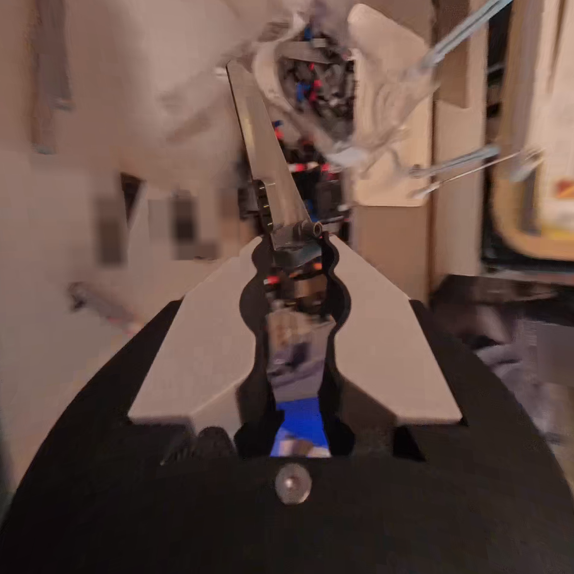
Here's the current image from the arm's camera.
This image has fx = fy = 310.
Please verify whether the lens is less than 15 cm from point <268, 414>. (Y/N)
N
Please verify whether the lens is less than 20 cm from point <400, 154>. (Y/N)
N
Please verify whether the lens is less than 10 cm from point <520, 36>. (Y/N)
N
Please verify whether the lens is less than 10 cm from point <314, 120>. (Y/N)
N
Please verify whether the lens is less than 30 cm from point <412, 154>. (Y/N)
N
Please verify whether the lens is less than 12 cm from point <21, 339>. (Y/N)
N
